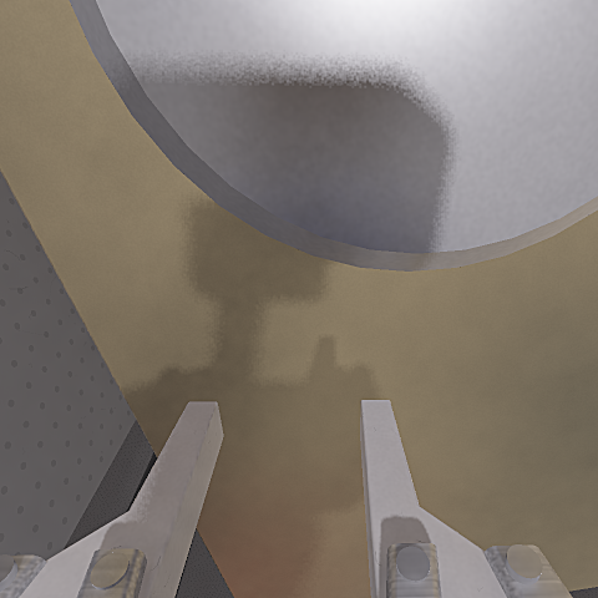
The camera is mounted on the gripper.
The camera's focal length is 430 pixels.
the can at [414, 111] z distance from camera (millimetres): 44
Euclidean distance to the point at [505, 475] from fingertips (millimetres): 182
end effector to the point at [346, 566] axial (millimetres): 80
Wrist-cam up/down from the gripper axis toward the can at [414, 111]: up
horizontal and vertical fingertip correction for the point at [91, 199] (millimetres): left: 78 and up: 24
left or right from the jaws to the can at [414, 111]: right
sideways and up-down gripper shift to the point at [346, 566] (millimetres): right: 14 and down: 199
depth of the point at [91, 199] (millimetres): 154
